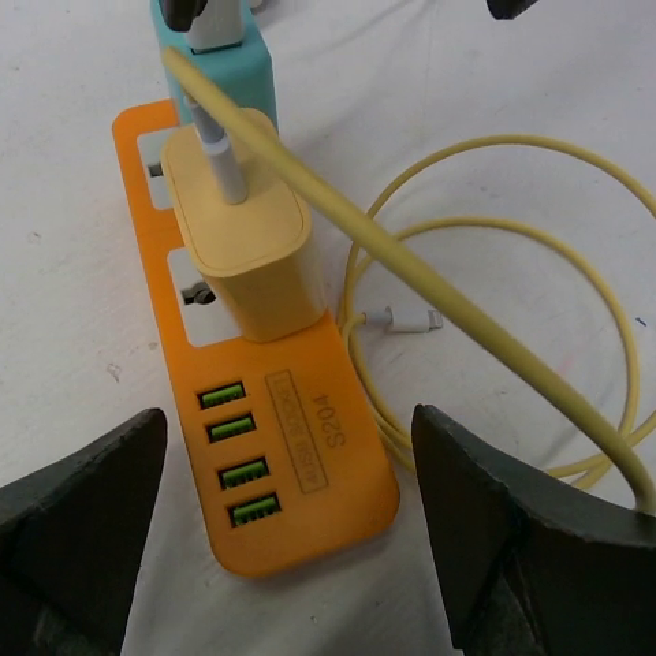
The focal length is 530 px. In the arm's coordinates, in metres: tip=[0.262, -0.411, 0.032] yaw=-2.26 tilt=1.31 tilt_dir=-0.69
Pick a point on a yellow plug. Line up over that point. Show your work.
Yellow plug: pixel (252, 249)
Spot straight below the gripper: (291, 420)
Gap right in the image ≈ -0.007 m
Gap up in the image ≈ 0.021 m
Image right, in the arm's axes = (cos(yaw), sin(yaw)) = (cos(-2.26), sin(-2.26)) = (-0.636, -0.772)
Image up, in the arm's axes = (-sin(yaw), cos(yaw)) = (0.772, -0.636)
Move = gap right * image right + gap up * image up = -0.007 * (-0.636, -0.772) + 0.021 * (0.772, -0.636) = (0.021, -0.008) m
Target = tip + move = (0.262, -0.411) + (0.021, -0.008) = (0.283, -0.419) m
Distance to move = sqrt(0.021^2 + (-0.008)^2) = 0.022 m
Lined up already (within 0.02 m)? 0.022 >= 0.02, so no
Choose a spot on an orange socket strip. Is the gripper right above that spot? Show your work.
Orange socket strip: pixel (294, 481)
Spot straight below the gripper: (291, 420)
Gap right in the image ≈ 0.002 m
Gap up in the image ≈ -0.018 m
Image right, in the arm's axes = (cos(yaw), sin(yaw)) = (cos(-2.26), sin(-2.26)) = (-0.636, -0.772)
Image up, in the arm's axes = (-sin(yaw), cos(yaw)) = (0.772, -0.636)
Move = gap right * image right + gap up * image up = 0.002 * (-0.636, -0.772) + (-0.018) * (0.772, -0.636) = (-0.015, 0.010) m
Target = tip + move = (0.262, -0.411) + (-0.015, 0.010) = (0.247, -0.401) m
Distance to move = sqrt((-0.015)^2 + 0.010^2) = 0.018 m
Lined up (within 0.02 m)? 0.018 < 0.02, so yes
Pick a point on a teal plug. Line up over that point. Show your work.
Teal plug: pixel (239, 69)
Spot straight below the gripper: (291, 420)
Gap right in the image ≈ -0.012 m
Gap up in the image ≈ 0.073 m
Image right, in the arm's axes = (cos(yaw), sin(yaw)) = (cos(-2.26), sin(-2.26)) = (-0.636, -0.772)
Image up, in the arm's axes = (-sin(yaw), cos(yaw)) = (0.772, -0.636)
Move = gap right * image right + gap up * image up = -0.012 * (-0.636, -0.772) + 0.073 * (0.772, -0.636) = (0.064, -0.037) m
Target = tip + move = (0.262, -0.411) + (0.064, -0.037) = (0.326, -0.448) m
Distance to move = sqrt(0.064^2 + (-0.037)^2) = 0.074 m
Lined up already (within 0.02 m)? 0.074 >= 0.02, so no
